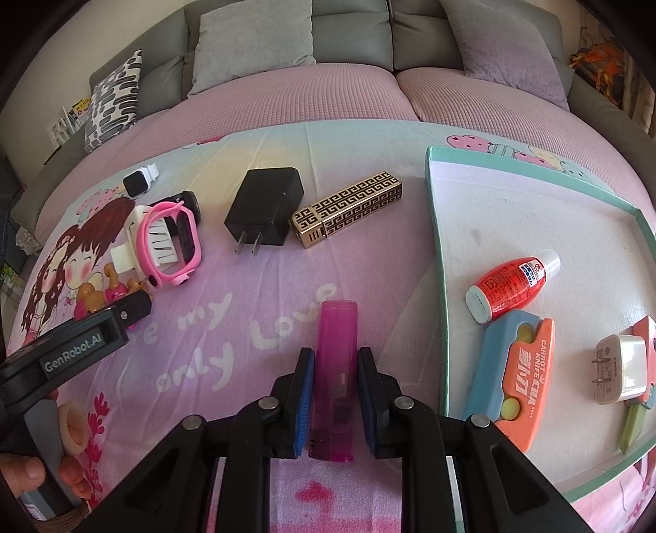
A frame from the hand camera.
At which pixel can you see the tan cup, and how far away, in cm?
Tan cup not visible

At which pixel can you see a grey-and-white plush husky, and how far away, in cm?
Grey-and-white plush husky not visible

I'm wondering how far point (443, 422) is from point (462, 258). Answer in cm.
10.3

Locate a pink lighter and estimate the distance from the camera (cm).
(335, 369), 11.2 centimeters

